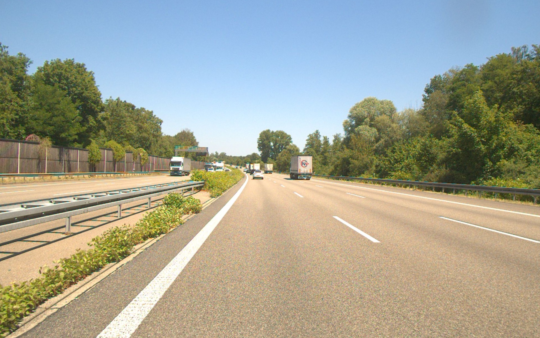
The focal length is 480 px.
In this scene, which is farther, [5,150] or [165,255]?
[5,150]

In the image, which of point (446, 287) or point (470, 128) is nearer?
point (446, 287)

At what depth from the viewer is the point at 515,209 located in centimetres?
1965

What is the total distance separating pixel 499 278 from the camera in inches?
273

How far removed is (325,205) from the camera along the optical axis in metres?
21.3

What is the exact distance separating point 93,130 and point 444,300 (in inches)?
2634

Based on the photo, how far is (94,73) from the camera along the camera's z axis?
74.7 meters

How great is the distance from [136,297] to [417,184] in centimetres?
4464

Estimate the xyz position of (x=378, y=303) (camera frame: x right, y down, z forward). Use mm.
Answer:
(1274, 1501, 5623)

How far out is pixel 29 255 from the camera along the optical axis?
325 inches

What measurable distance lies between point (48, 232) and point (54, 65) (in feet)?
201

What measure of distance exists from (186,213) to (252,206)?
426 centimetres

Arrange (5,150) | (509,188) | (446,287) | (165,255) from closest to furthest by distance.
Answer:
(446,287)
(165,255)
(509,188)
(5,150)

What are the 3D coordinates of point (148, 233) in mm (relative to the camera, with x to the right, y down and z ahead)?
(-2631, 1326, 10427)

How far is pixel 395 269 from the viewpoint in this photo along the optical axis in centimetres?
762

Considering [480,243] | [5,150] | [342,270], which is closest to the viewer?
[342,270]

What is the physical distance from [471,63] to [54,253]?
77.6 metres

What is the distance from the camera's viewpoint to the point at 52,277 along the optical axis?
599cm

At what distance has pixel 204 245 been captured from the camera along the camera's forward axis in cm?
981

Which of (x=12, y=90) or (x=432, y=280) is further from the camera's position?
(x=12, y=90)

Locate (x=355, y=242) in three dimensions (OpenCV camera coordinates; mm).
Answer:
(1836, 1512, 10333)

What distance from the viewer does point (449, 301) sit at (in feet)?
18.8

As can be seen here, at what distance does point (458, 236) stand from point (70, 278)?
349 inches
